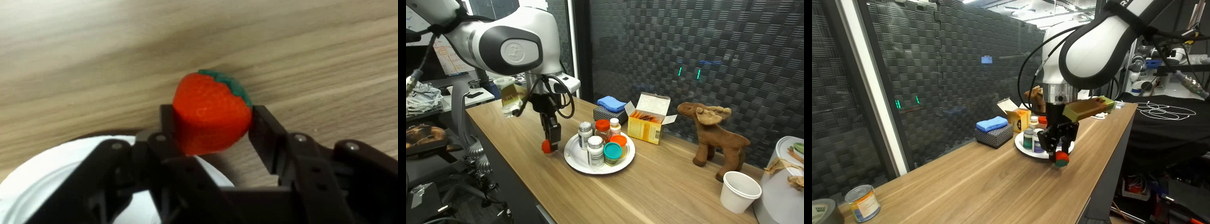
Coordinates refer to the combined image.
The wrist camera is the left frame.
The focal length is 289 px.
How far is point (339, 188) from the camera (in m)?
0.088
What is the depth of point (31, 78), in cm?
20.4
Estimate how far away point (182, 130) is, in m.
0.157
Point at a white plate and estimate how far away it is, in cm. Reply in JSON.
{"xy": [45, 165], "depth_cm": 20.0}
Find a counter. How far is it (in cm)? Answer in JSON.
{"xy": [5, 66], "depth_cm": 20.2}
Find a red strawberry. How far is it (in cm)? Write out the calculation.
Pixel: (210, 107)
Edge pixels: (209, 70), (216, 152)
Span in the image = sqrt((216 - 209)^2 + (152 - 70)^2) = 82 px
True span: about 4.5 cm
Distance from the camera = focal length * true span / span in the image = 289 * 4.5 / 82 = 15.9 cm
